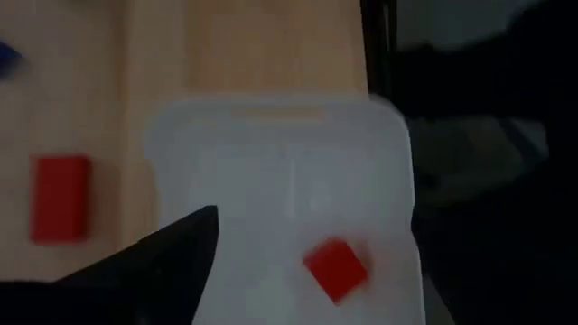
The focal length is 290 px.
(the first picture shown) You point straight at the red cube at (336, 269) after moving 2.4cm right and 9.4cm down.
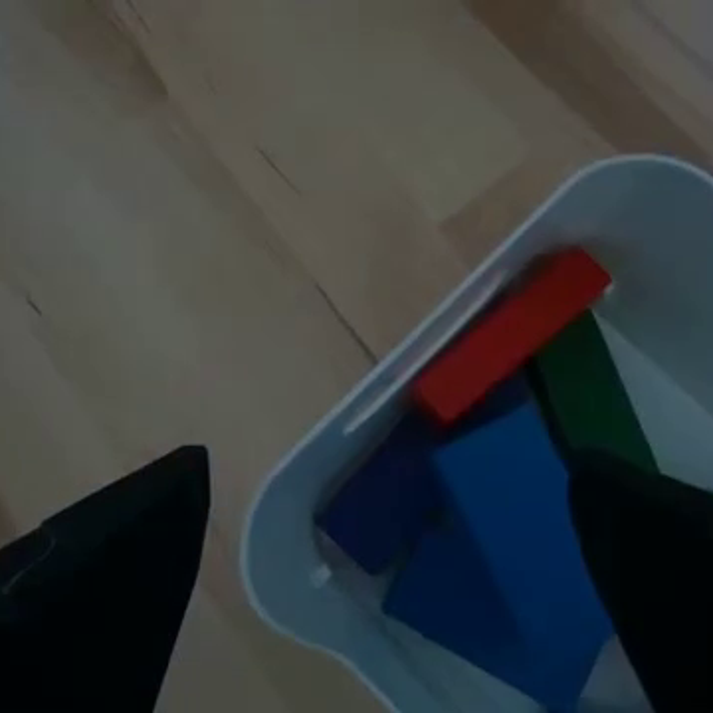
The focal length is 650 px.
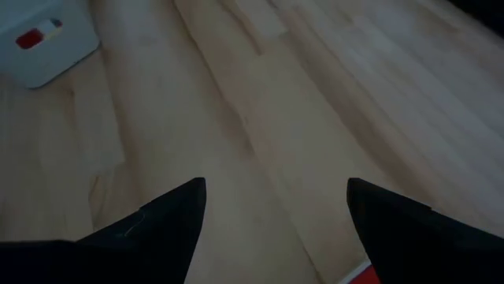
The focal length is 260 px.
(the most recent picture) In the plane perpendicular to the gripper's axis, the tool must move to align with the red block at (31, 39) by 28.9cm left and 6.5cm up.
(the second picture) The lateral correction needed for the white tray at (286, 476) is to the left.
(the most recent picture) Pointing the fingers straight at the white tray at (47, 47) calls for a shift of 28.3cm left and 5.5cm up.
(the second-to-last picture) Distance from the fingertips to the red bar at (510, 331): 7.7cm.
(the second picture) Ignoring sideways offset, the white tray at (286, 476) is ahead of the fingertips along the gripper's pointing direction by 2.7cm.
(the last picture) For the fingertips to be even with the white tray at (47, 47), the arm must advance 26.0cm.
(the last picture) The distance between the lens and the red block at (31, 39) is 31.6cm.
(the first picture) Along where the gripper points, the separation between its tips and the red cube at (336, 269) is 8.4cm.
